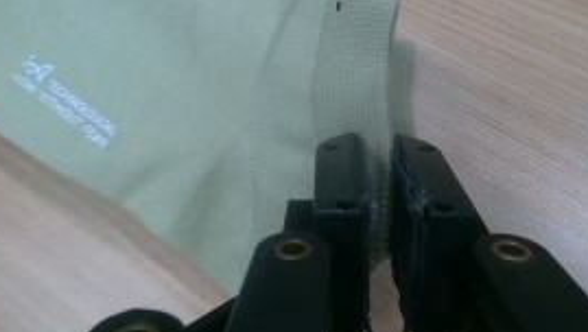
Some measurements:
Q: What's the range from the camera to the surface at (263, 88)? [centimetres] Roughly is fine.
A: 12 cm
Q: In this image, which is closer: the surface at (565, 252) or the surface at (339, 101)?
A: The surface at (339, 101)
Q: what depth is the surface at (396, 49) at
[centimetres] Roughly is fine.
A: 16 cm
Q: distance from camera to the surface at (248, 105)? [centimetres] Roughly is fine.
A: 13 cm
